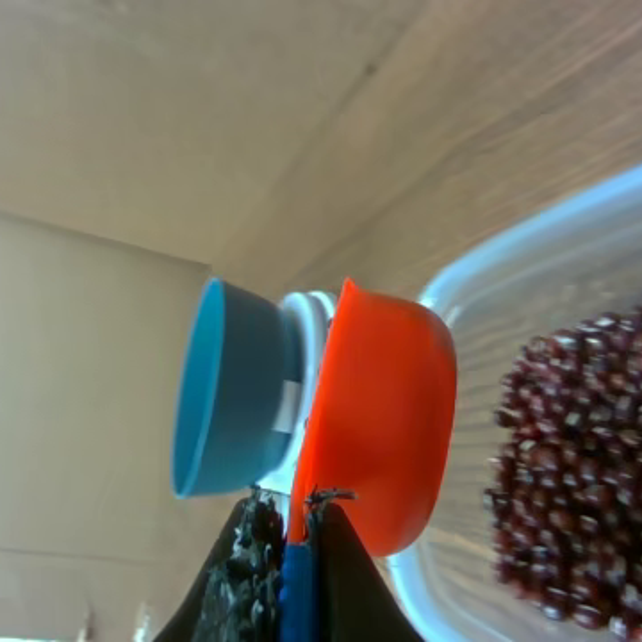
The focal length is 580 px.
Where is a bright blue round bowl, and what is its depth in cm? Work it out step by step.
Position in the image: (243, 355)
Opposite edges: (223, 490), (252, 293)
Span in the image = sqrt((252 - 223)^2 + (490 - 293)^2) = 199 px
Physical span ≈ 13.9 cm
Distance = focal length * physical span / span in the image = 580 * 13.9 / 199 = 40.5 cm
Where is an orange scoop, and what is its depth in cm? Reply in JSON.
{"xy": [377, 436], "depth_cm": 11.4}
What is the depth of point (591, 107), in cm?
24.6
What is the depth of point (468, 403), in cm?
28.6
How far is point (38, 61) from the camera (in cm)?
58.6
